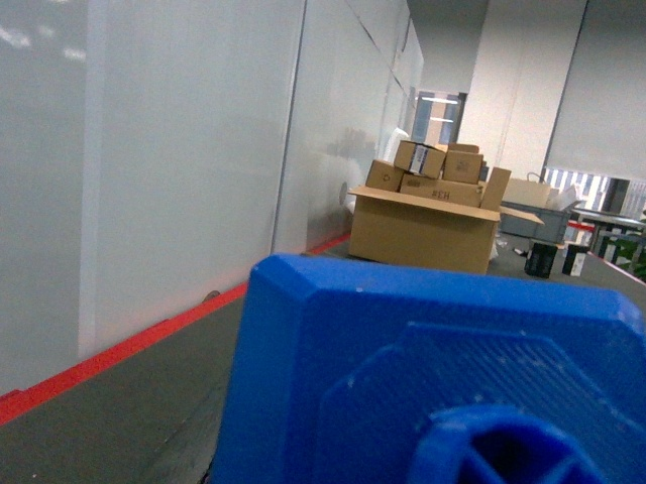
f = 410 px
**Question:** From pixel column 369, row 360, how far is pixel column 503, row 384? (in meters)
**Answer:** 0.025 meters.

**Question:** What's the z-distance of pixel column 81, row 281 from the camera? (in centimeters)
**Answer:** 59.8 centimeters.

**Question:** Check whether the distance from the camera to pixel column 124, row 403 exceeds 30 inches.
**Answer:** No.

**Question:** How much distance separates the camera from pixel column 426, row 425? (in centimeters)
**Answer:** 7.0 centimeters.

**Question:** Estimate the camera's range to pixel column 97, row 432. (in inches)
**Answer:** 18.5 inches.

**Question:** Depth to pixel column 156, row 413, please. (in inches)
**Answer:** 20.4 inches.

